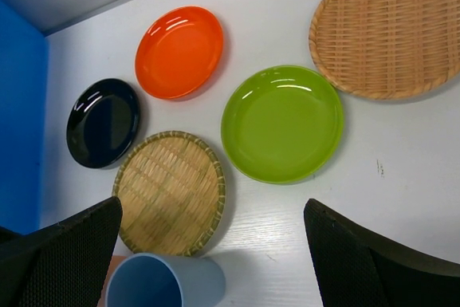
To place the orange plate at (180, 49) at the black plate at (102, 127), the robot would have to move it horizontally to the left in the image.
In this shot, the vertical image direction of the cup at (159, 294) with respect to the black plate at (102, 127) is down.
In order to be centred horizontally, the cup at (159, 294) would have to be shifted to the right.
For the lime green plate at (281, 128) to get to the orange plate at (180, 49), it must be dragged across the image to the left.
